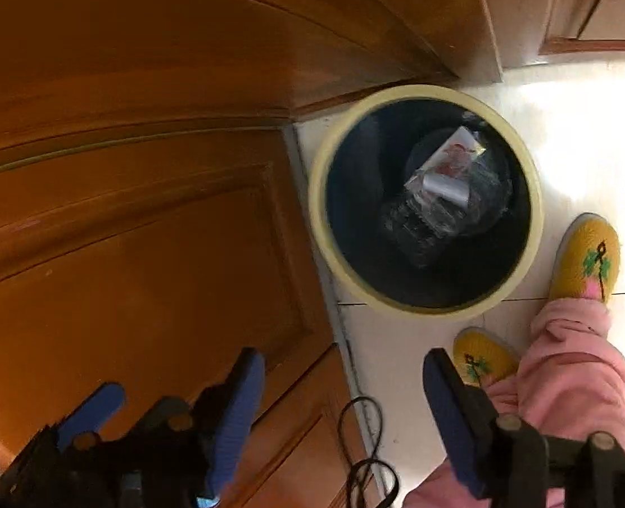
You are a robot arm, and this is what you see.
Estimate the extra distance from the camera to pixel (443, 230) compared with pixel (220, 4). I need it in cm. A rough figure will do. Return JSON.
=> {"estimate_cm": 34}
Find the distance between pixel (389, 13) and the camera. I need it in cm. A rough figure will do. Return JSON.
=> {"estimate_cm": 17}
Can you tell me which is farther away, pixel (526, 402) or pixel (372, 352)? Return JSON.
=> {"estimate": "pixel (372, 352)"}
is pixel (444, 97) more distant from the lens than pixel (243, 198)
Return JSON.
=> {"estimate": false}
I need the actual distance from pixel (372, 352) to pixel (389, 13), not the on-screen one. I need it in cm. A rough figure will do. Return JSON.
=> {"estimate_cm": 63}
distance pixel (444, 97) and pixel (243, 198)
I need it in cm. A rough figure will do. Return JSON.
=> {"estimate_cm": 32}
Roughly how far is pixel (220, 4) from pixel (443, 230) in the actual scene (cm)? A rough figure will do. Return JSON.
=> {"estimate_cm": 42}
